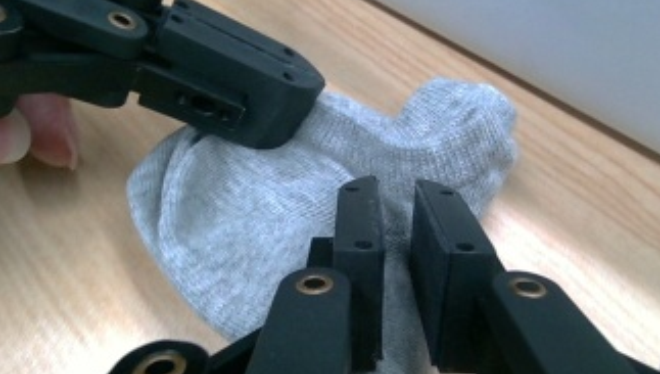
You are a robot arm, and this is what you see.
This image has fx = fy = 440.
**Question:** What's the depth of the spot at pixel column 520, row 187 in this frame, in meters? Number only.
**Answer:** 0.128

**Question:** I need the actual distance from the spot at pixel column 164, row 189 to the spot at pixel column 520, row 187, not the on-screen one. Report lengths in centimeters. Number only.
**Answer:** 9.8

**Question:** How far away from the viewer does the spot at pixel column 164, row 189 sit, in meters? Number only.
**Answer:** 0.108

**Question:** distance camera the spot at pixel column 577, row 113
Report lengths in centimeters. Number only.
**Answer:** 14.3

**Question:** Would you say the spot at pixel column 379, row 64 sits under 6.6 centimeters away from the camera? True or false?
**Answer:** False

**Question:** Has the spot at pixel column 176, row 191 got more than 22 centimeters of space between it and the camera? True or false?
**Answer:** False

